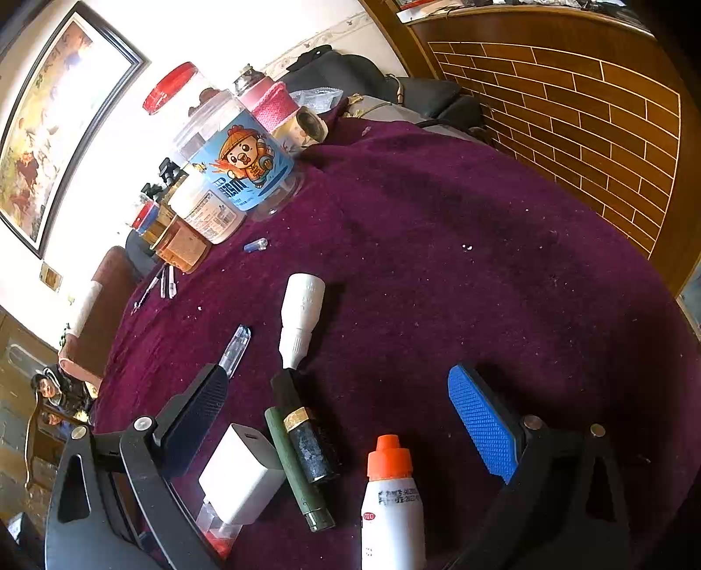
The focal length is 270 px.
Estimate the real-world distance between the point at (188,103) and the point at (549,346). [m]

~0.374 m

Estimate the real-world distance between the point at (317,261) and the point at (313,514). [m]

~0.181 m

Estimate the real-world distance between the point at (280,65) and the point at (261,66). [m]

~0.102 m

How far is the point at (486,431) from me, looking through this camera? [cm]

~6.6 cm

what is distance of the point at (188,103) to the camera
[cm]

~21.6 cm

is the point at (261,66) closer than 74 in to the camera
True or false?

True

